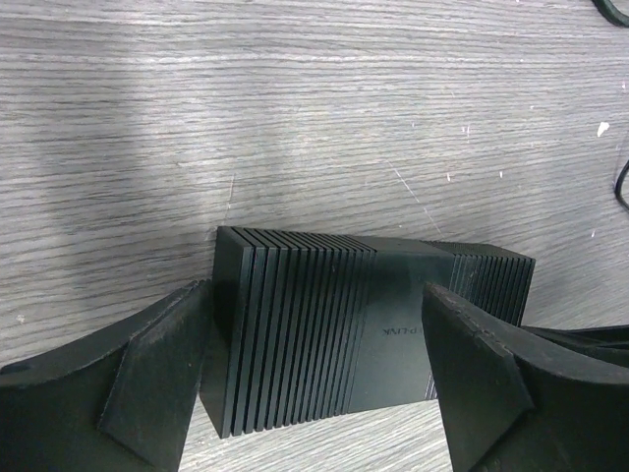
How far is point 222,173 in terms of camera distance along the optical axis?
14.7 centimetres

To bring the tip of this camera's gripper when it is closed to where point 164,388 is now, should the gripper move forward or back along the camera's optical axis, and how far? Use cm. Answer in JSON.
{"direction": "back", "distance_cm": 4.4}

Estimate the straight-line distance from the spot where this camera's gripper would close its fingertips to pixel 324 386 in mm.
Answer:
36

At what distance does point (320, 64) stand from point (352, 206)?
55 mm

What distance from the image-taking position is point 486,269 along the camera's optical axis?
6.93 inches

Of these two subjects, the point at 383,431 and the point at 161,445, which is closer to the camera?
the point at 161,445

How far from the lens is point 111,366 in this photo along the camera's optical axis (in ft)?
0.260

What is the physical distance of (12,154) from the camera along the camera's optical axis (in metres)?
0.120

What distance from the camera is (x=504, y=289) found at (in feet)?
0.607

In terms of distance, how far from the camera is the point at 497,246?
0.711ft

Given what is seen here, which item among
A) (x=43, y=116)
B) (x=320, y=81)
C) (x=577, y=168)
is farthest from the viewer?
(x=577, y=168)

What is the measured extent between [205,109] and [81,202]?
4.8cm

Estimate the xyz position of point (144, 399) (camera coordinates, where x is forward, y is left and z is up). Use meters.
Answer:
(0.093, 0.037, -0.036)

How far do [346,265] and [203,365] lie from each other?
62 mm

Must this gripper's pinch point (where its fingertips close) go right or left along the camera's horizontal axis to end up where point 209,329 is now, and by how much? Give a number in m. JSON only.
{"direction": "left", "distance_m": 0.036}

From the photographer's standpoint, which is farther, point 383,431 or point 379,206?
point 383,431

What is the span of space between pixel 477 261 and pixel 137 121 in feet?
0.446

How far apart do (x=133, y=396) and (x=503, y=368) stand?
0.246 ft

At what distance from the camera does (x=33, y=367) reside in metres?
0.073

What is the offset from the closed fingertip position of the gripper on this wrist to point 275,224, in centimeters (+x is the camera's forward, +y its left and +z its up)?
(1.0, 1.5, 2.3)

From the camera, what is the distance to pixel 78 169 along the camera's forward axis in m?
0.127

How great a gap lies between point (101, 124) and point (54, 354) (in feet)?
0.240

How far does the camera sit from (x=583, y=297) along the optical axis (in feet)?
0.862

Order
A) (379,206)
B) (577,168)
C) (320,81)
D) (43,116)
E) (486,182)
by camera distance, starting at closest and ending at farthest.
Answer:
(43,116), (320,81), (379,206), (486,182), (577,168)

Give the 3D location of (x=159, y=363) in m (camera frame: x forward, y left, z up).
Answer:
(0.101, 0.037, -0.030)

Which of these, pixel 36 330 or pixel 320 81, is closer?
pixel 36 330

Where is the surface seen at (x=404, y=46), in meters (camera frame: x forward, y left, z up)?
(0.168, -0.036, 0.075)
